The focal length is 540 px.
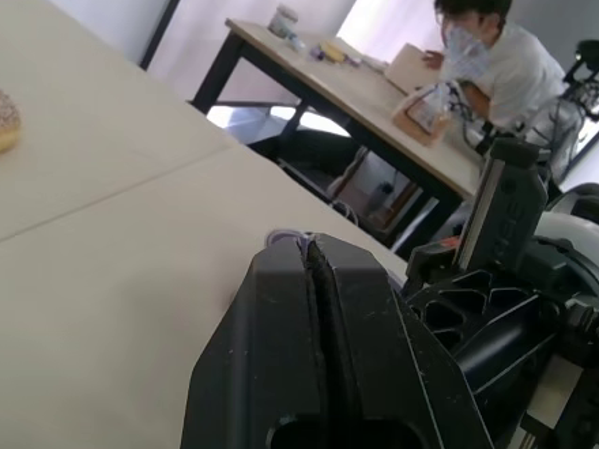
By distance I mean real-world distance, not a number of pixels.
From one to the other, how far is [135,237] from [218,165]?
22.3 cm

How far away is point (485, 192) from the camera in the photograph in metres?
0.148

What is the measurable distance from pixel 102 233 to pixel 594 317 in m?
0.359

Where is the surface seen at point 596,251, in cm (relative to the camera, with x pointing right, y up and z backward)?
(8.7, -0.8, -16.3)

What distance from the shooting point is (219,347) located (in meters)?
0.067

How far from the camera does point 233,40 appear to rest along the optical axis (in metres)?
1.350

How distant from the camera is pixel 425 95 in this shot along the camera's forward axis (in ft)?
4.893

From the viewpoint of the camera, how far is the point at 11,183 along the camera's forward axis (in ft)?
1.307

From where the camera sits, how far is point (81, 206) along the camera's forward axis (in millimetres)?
423

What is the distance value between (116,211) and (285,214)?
9.28 inches

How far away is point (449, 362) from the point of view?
2.58 inches

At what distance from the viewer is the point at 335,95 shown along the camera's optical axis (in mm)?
1321

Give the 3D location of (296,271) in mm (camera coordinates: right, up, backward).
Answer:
(-1, -7, -76)

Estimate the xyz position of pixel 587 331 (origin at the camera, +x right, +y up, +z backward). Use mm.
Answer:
(70, -26, -136)

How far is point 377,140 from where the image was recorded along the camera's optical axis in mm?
1306

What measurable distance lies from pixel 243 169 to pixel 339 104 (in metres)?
0.705
